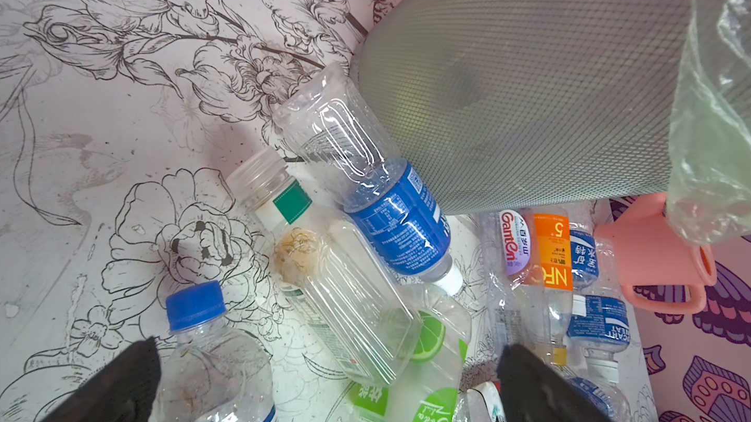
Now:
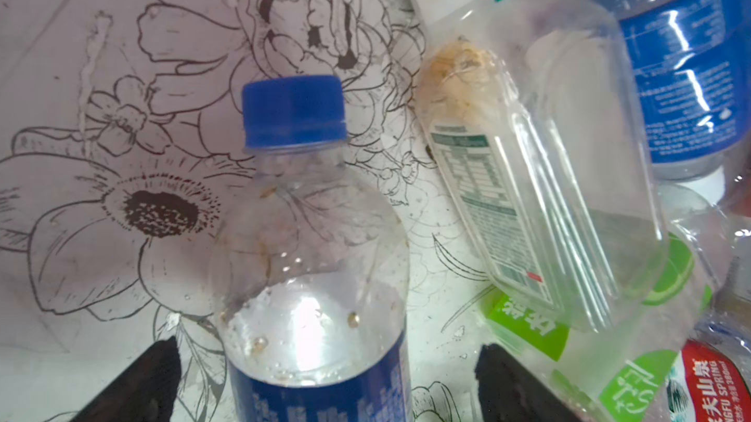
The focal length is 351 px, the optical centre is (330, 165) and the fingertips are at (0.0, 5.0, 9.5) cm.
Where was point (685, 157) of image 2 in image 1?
[424, 268]
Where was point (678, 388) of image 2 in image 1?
out of view
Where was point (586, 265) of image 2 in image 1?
[369, 345]
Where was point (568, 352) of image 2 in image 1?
[388, 408]
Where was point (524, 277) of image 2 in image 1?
[351, 363]
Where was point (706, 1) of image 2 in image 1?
[393, 197]
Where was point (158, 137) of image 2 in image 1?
[114, 338]
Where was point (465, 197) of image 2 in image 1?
[309, 323]
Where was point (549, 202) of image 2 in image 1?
[339, 316]
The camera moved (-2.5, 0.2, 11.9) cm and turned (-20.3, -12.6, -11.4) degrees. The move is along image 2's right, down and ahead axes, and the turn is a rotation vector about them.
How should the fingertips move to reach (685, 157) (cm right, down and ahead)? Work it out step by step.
Same point in image 1: (424, 268)
Lens distortion: small
Corrected for the turn = (424, 268) rotated by (20.3, 12.6, 11.4) degrees = (495, 169)
Disparity in x = 495 − 685 = -190 px
Pixels from centre = 495 − 330 = 165 px
Depth = (focal length × move right − pixels from centre × move ahead) ÷ disparity = (351 × (-2.5) − 165 × 11.9) ÷ (-190) = (-877.5 − 1963.5) ÷ (-190) = -2841 ÷ (-190) = 15.0 cm
Right of the camera = (x − centre x) × depth ÷ focal length = (685 − 330) × 15.0 ÷ 351 = 15.2 cm
Down from the camera = (y − centre y) × depth ÷ focal length = (157 − 165) × 15.0 ÷ 351 = -0.3 cm
From the fingertips = (right, down, depth) − fingertips = (15.2, -0.3, 15.0) − (0.0, 5.0, 9.5) = (15.2, -5.3, 5.5) cm
Between the fingers? no
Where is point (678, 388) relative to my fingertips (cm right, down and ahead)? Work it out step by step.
Same point in image 1: out of view, so can't triangulate
Estimated depth ≈ 21.9 cm
Right of the camera ≈ 21.9 cm
Down from the camera ≈ 13.1 cm
From the fingertips = (right, down, depth) − fingertips = (21.9, 13.1, 21.9) − (0.0, 5.0, 9.5) = (21.9, 8.1, 12.4) cm
Between the fingers? no
